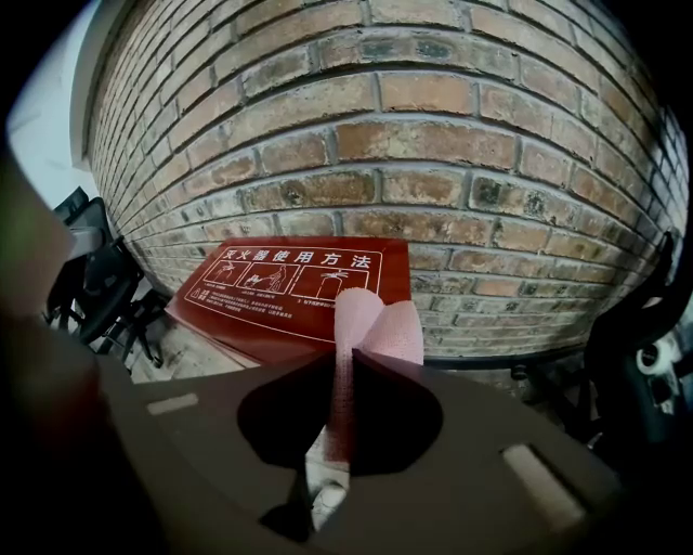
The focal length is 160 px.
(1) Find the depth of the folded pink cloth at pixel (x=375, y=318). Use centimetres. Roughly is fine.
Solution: 12 centimetres
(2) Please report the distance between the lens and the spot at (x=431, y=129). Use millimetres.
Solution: 143 millimetres
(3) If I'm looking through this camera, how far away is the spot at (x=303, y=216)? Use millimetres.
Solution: 259 millimetres
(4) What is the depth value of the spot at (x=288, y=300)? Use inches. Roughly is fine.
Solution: 7 inches
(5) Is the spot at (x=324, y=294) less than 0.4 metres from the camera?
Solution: Yes
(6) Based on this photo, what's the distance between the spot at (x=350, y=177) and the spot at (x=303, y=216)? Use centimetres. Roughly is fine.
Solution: 10 centimetres
